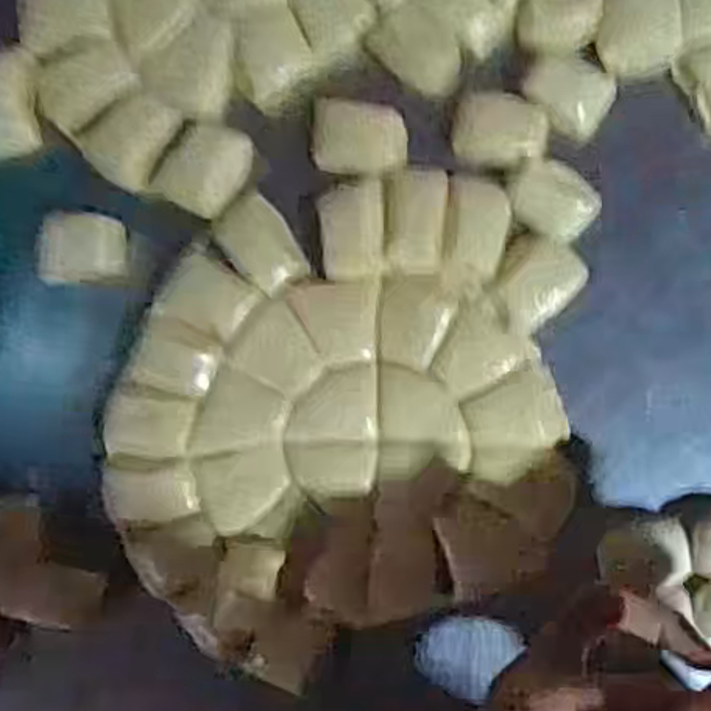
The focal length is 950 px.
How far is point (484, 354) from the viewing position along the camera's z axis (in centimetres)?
44.7

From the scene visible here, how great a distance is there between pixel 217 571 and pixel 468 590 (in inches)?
4.61

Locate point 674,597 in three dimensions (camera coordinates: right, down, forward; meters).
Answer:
(0.148, 0.113, 0.422)

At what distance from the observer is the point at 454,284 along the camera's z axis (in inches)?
17.70

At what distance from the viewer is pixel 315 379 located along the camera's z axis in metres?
0.45

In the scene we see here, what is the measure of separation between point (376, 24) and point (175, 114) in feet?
0.34

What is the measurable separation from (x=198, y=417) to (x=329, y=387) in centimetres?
6.3

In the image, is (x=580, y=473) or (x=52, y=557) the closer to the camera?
(x=580, y=473)

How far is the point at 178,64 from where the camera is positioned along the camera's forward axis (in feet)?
1.54

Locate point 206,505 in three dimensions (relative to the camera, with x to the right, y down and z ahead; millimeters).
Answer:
(-68, 71, 456)

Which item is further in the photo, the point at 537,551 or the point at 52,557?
the point at 52,557

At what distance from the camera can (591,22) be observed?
0.45m

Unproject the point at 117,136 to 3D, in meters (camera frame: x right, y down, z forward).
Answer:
(-0.109, -0.102, 0.471)

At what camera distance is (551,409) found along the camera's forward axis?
446mm

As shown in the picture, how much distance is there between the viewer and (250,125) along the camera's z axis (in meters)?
0.47

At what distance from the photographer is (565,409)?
0.45 meters

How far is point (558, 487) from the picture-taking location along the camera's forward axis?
0.44 metres

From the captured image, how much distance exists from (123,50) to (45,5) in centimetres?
4.0

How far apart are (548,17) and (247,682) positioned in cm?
35.3

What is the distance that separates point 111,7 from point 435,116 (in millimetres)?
158
